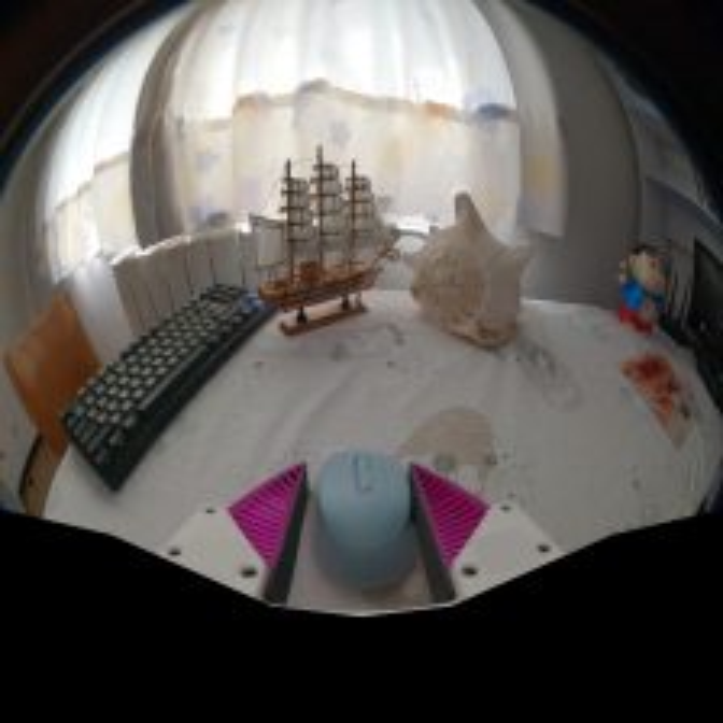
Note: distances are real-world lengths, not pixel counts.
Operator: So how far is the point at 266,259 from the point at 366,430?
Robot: roughly 0.214 metres
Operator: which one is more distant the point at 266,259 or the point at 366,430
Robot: the point at 266,259
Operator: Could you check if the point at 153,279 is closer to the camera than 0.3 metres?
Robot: nope
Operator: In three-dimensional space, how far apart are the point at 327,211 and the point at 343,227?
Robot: roughly 0.033 metres
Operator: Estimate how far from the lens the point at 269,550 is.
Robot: roughly 0.074 metres
